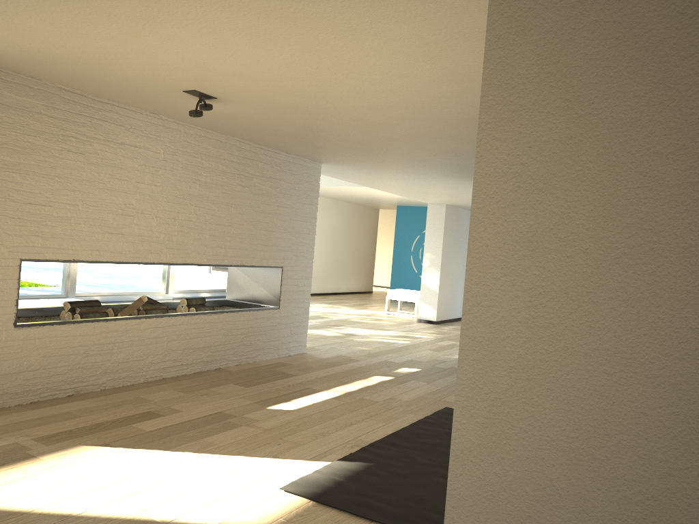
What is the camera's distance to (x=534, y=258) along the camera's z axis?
60.2 inches

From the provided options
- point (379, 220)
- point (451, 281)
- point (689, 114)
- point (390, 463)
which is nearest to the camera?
point (689, 114)

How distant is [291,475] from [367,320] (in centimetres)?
672

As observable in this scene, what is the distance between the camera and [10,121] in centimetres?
346

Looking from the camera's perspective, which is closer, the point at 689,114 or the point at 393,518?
the point at 689,114

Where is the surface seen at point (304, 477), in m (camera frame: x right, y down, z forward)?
(-0.21, 1.05, 2.84)

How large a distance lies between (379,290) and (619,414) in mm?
15546

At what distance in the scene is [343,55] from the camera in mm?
2677

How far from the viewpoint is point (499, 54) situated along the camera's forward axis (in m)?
1.59

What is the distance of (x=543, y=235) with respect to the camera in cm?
152

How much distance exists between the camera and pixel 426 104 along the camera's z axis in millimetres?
3411

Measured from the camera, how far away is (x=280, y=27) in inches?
94.2

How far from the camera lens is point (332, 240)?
1391 centimetres

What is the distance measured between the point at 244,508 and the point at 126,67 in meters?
2.26

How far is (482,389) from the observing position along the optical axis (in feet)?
5.20

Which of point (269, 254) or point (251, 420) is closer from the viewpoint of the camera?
point (251, 420)

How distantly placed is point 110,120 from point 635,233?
3.56 m

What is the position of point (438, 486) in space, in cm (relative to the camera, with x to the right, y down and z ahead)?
(42, 110, 288)

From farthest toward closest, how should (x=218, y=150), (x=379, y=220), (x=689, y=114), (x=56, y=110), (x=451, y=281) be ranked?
(x=379, y=220) > (x=451, y=281) > (x=218, y=150) > (x=56, y=110) > (x=689, y=114)

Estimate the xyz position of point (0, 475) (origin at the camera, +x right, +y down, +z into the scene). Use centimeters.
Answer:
(-151, 96, 262)

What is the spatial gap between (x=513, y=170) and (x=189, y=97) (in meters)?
2.69

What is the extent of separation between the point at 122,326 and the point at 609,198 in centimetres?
362

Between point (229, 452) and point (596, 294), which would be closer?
point (596, 294)
